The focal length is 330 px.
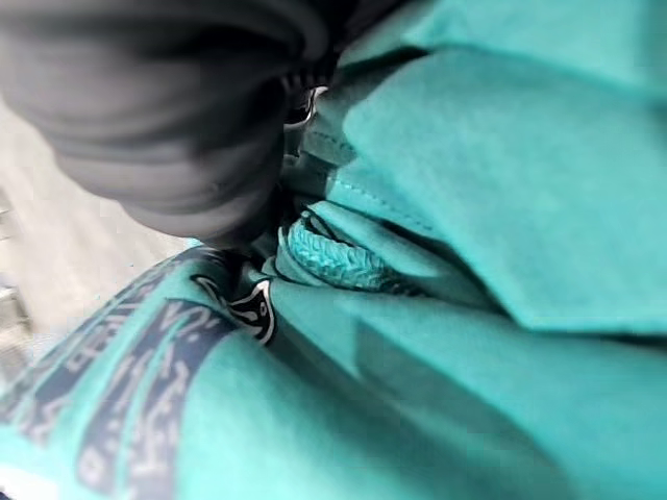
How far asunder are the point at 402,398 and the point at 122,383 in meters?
0.055

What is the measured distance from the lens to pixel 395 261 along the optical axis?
0.075m

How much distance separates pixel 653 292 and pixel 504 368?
0.112 feet

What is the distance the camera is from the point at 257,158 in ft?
0.247

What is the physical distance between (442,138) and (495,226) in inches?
0.82

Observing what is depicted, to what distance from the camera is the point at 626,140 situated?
61 mm

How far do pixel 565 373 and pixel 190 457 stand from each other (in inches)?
3.06

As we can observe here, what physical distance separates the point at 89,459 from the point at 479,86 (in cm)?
9.9

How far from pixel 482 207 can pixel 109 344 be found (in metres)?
0.081

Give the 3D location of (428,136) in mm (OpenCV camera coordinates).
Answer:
(22, -25, 65)

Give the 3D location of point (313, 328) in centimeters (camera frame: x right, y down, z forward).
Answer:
(-0.1, 1.4, 7.3)

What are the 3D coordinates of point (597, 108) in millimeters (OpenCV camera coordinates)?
(52, -29, 60)

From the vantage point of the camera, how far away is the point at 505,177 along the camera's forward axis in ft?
0.213

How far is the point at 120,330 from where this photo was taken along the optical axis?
0.072 meters

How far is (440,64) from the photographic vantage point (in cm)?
6.2

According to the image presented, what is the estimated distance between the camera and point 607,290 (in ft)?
0.223

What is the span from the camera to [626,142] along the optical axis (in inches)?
2.40

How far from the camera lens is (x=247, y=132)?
0.070 metres
